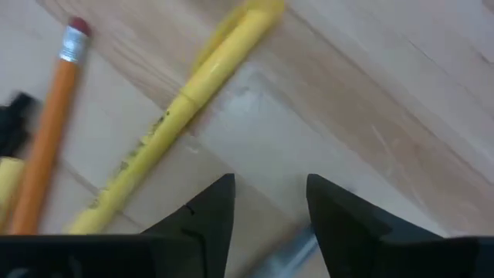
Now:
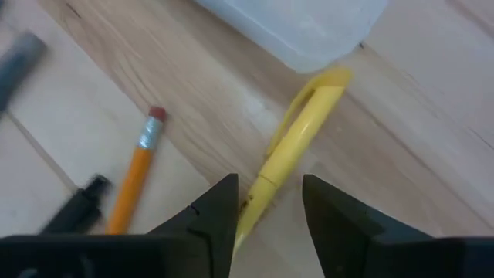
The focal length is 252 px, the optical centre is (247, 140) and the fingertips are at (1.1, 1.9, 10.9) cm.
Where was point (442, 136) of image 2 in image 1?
[378, 39]
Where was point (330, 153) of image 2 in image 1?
[269, 62]
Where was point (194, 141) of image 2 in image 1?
[125, 55]
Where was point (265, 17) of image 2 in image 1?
out of view
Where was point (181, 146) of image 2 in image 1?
[112, 60]
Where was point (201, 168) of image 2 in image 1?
[137, 82]
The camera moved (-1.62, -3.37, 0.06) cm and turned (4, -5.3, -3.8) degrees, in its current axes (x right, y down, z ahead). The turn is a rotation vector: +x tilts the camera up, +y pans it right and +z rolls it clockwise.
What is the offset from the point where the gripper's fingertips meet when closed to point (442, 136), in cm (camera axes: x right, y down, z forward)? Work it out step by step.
Match in image 1: (378, 39)
Lens distortion: small
Without the rotation = (378, 39) rotated by (-4, 5.3, 3.8) degrees = (412, 64)
Disparity in y = 64 − 136 = -72 px
Pixels from centre = 64 − 140 = -76 px
Depth = (focal length × move down − pixels from centre × move ahead) / disparity = (252 × (-3.37) − (-76) × 0.06) / (-72) = (-849.24 − (-4.56)) / (-72) = -844.68 / (-72) = 11.7 cm
Right of the camera = (x − centre x) × depth / focal length = (442 − 247) × 11.7 / 252 = 9.1 cm
Down from the camera = (y − centre y) × depth / focal length = (136 − 140) × 11.7 / 252 = -0.2 cm
From the fingertips = (right, down, depth) − fingertips = (9.1, -0.2, 11.7) − (1.1, 1.9, 10.9) = (8.0, -2.1, 0.8) cm
Between the fingers? no
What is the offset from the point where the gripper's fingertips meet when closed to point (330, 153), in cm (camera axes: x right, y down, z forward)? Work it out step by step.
Match in image 1: (269, 62)
Lens distortion: small
Without the rotation = (269, 62) rotated by (-4, 5.3, 3.8) degrees = (297, 82)
Disparity in y = 82 − 153 = -71 px
Pixels from centre = 82 − 140 = -58 px
Depth = (focal length × move down − pixels from centre × move ahead) / disparity = (252 × (-3.37) − (-58) × 0.06) / (-71) = (-849.24 − (-3.48)) / (-71) = -845.76 / (-71) = 11.9 cm
Right of the camera = (x − centre x) × depth / focal length = (330 − 247) × 11.9 / 252 = 3.9 cm
Down from the camera = (y − centre y) × depth / focal length = (153 − 140) × 11.9 / 252 = 0.6 cm
From the fingertips = (right, down, depth) − fingertips = (3.9, 0.6, 11.9) − (1.1, 1.9, 10.9) = (2.8, -1.3, 1.0) cm
Between the fingers? maybe
